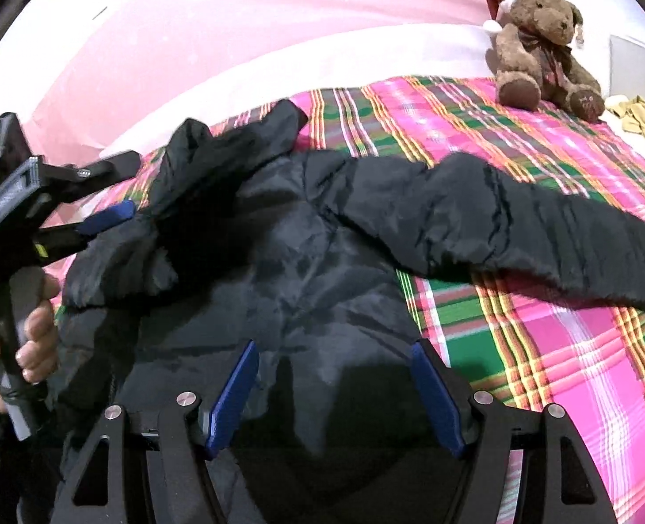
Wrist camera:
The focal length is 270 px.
> Depth to the spot at (500, 126), please.
a: 375 millimetres
b: 264 millimetres
a
> what is distance of the spot at (224, 55) to the camera
a: 575 millimetres
b: 267 millimetres
a
> What's the distance from my viewpoint to the spot at (380, 74)?
a: 340 millimetres
b: 185 millimetres
c: 626 millimetres
c
